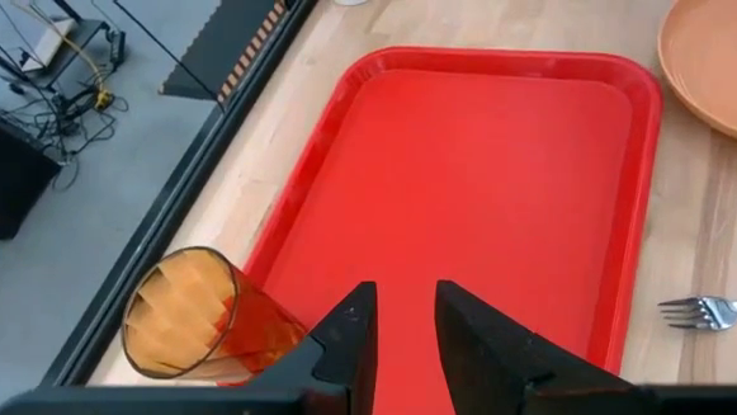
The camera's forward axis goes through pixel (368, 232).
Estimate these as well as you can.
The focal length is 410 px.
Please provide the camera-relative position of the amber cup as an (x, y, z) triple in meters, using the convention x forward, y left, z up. [0.329, 0.129, -0.079]
